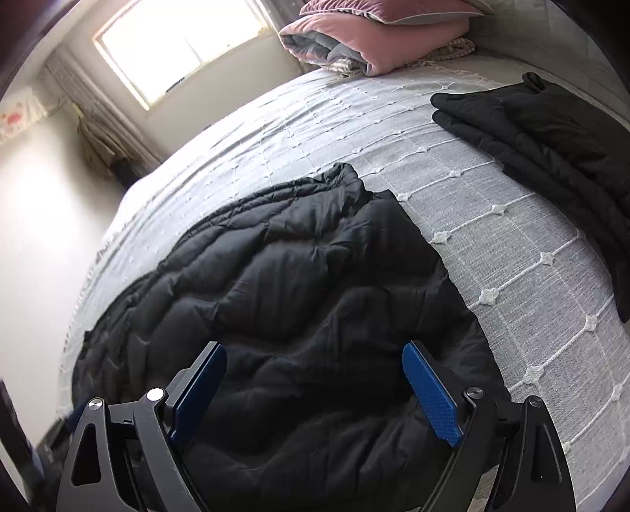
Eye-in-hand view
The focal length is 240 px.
How far into the scene is the surface at (197, 386), counting from the camera?
78 mm
How far into the scene is the surface at (426, 110), counting from the camera?
302 mm
How far into the scene is the surface at (196, 191), counting from the camera?
482 mm
How far into the scene is the surface at (455, 147), counting from the camera?
230 mm
